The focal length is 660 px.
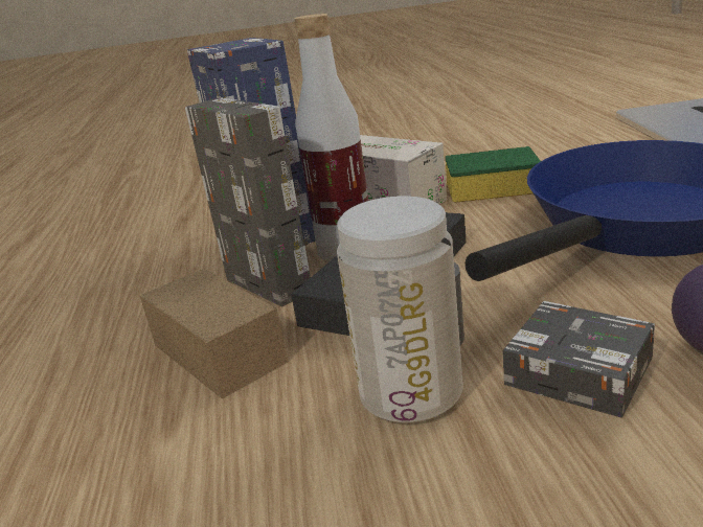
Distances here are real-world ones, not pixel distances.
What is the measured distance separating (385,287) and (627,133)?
2.268 feet

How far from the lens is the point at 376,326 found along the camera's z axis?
1.313ft

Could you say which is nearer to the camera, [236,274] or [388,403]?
[388,403]

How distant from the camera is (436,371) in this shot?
0.415m

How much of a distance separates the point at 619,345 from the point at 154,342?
14.56 inches

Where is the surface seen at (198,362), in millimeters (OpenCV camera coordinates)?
(-113, 73, 498)

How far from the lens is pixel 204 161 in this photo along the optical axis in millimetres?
604

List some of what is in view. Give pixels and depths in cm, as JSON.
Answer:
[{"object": "sponge", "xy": [490, 174], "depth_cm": 75.7}, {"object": "bottle", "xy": [326, 136], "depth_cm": 61.5}]

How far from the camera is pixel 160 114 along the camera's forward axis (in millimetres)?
1453

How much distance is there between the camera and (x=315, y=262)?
2.219ft

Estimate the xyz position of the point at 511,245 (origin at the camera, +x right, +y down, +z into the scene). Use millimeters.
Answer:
(121, -14, 498)

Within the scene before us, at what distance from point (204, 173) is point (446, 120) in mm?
604

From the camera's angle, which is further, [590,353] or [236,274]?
[236,274]

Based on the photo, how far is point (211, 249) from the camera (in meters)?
0.744

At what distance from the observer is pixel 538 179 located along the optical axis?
709 mm

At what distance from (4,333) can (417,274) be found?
0.437 metres

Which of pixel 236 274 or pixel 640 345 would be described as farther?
pixel 236 274

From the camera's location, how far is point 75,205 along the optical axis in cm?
94.9
